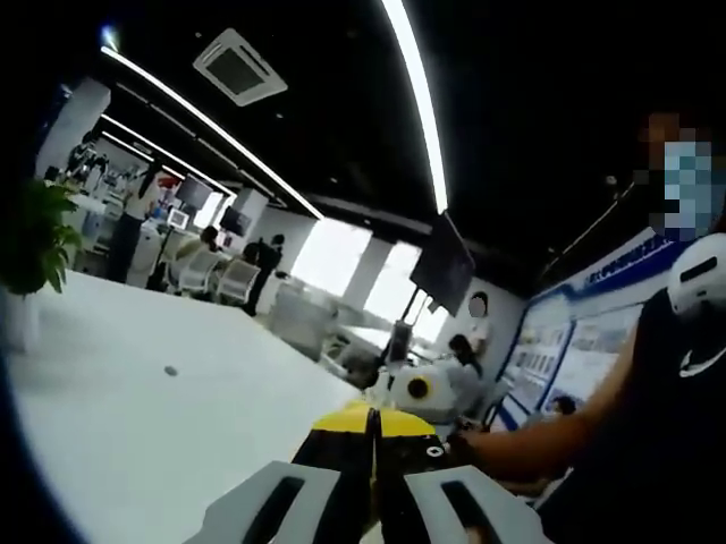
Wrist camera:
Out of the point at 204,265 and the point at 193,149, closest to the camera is the point at 204,265.
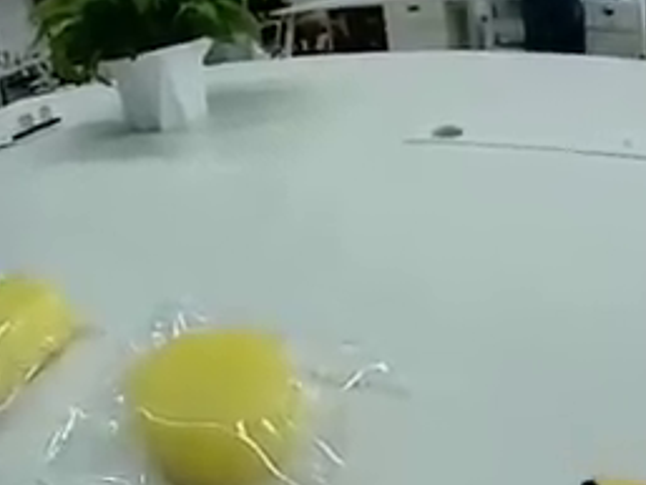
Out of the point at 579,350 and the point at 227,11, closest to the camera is the point at 579,350.
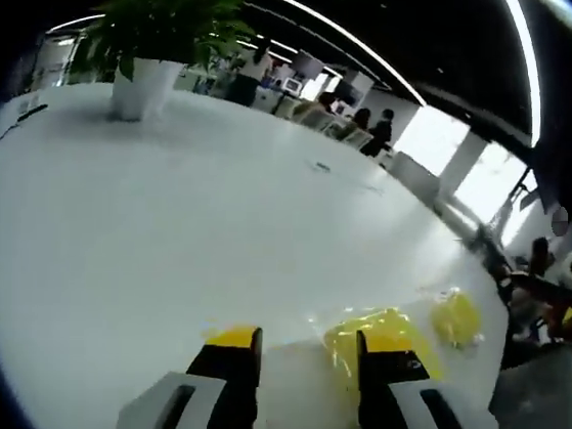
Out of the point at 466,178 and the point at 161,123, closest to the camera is the point at 161,123.
